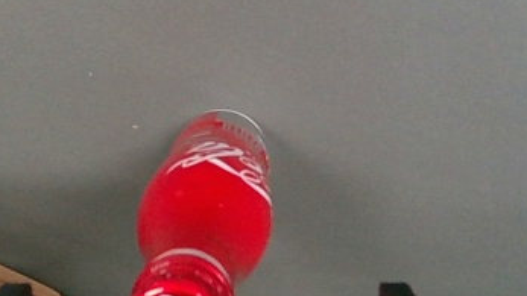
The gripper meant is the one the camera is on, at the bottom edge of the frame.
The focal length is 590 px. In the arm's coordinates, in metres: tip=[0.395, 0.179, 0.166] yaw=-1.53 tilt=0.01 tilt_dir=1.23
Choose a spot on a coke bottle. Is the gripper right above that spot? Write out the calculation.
Coke bottle: pixel (204, 213)
Going straight down, the gripper lands at: (201, 281)
Gap right in the picture: about -0.003 m
Gap up in the picture: about 0.004 m
Picture right, in the arm's axes = (cos(yaw), sin(yaw)) = (cos(-1.53), sin(-1.53)) = (0.041, -0.999)
Picture up, in the arm's axes = (-sin(yaw), cos(yaw)) = (0.999, 0.041)
Move = gap right * picture right + gap up * picture up = -0.003 * (0.041, -0.999) + 0.004 * (0.999, 0.041) = (0.004, 0.003) m
New position = tip + move = (0.395, 0.179) + (0.004, 0.003) = (0.399, 0.182) m
Length of the move = sqrt(0.004^2 + 0.003^2) = 0.005 m
Lined up (within 0.02 m)? 0.005 < 0.02, so yes
